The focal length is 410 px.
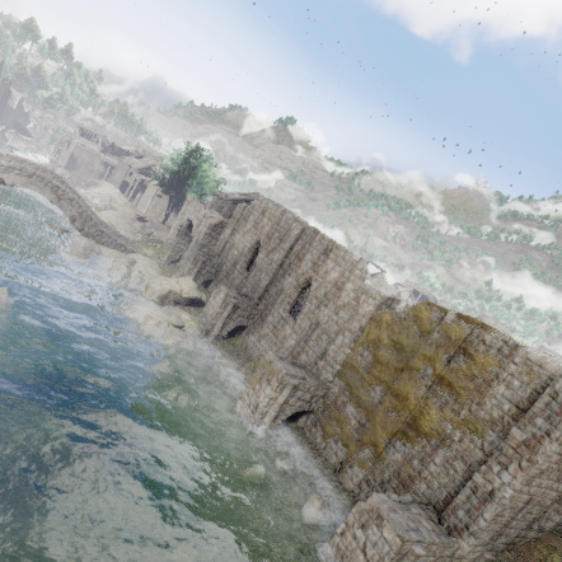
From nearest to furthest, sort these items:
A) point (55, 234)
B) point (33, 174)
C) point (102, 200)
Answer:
point (33, 174)
point (55, 234)
point (102, 200)

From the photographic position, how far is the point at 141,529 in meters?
12.2

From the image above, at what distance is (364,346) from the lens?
69.7 feet

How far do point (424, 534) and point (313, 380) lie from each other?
9.22 metres

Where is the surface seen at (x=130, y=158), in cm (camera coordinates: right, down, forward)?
(-2945, -2344, 7950)

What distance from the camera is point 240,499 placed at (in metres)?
15.6

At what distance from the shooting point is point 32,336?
1993cm

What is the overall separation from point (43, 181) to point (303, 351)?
26216mm

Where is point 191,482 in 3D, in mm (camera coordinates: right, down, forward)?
(-3590, 8042, 15346)

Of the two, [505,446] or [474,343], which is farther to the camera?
[474,343]

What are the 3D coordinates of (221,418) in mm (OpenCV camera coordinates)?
(-3117, 7222, 20446)

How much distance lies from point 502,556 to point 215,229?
34.1 metres

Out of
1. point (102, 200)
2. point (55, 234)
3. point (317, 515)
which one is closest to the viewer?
point (317, 515)

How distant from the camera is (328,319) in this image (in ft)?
78.8

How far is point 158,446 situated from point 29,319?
1093cm

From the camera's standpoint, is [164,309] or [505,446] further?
[164,309]

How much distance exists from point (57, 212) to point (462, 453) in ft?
160

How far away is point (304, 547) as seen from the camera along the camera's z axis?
14337 millimetres

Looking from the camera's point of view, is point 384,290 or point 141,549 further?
point 384,290

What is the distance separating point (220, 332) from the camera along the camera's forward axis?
29194 millimetres

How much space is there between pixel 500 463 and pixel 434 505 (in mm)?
3153

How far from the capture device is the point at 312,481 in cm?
1820

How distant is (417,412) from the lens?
695 inches
